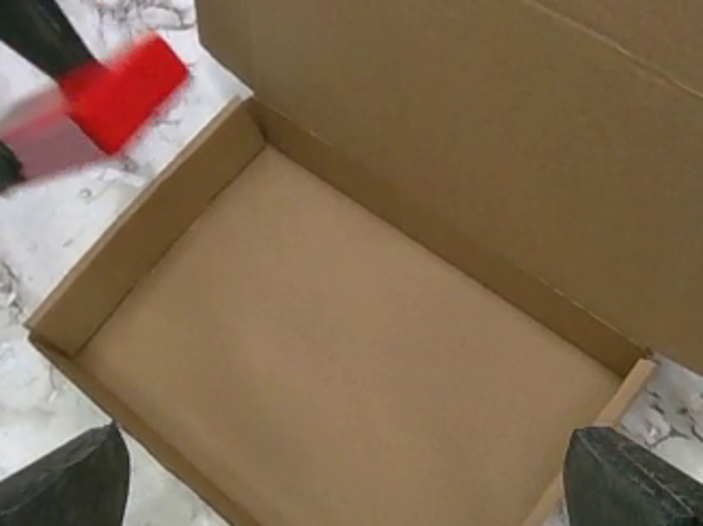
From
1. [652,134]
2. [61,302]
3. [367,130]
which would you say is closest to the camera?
[652,134]

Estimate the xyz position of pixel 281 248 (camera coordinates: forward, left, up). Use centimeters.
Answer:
(36.5, 3.0, 0.5)

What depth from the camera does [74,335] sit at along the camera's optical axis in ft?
1.167

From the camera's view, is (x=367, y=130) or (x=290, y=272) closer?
(x=367, y=130)

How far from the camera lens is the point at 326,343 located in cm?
34.2

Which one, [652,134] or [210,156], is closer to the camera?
[652,134]

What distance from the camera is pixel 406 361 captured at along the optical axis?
0.331 m

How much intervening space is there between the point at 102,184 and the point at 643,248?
25.2cm

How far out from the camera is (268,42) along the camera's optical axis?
1.079 feet

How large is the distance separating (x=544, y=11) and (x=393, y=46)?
6.2 centimetres

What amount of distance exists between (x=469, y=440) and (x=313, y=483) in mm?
61

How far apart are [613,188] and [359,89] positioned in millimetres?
102

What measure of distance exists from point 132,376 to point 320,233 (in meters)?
0.098

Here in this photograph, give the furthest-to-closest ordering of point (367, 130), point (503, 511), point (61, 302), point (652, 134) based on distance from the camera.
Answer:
point (61, 302)
point (367, 130)
point (503, 511)
point (652, 134)

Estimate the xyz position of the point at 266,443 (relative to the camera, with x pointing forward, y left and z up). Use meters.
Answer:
(0.329, 0.033, -0.071)

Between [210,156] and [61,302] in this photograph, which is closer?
[61,302]

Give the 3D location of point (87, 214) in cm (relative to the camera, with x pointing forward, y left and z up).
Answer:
(39.7, 12.1, 2.2)

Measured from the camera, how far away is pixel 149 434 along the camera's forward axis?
332 mm

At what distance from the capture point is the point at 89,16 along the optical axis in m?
0.450

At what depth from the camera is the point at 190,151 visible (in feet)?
1.173

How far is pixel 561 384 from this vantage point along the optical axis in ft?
1.032

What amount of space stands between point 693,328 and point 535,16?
106 millimetres

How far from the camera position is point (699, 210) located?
0.765ft
